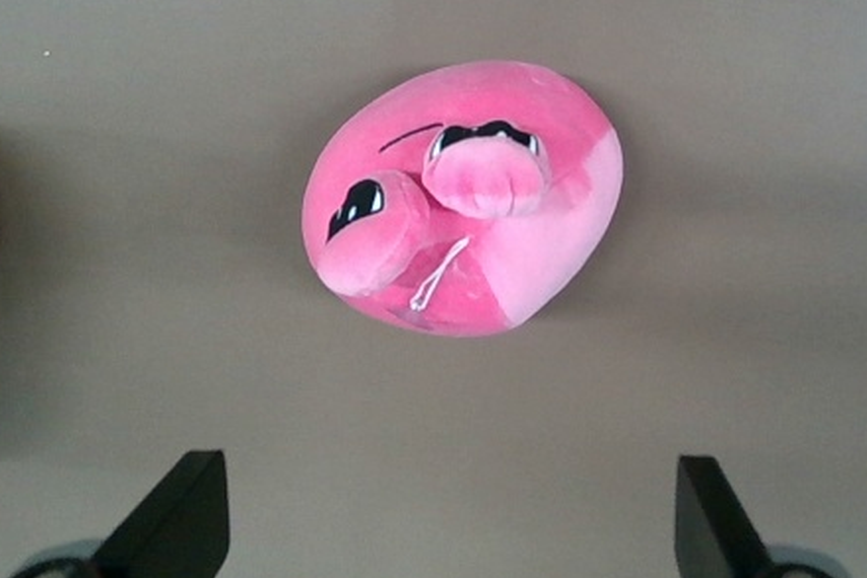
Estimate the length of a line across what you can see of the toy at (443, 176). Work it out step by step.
Actual span ≈ 14.4 cm
Opposite edges: (370, 103), (557, 290)
Span in pixels = √((557 − 370)² + (290 − 103)²) = 264 px
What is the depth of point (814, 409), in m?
0.55
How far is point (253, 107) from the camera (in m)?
0.50
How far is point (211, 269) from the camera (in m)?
0.53
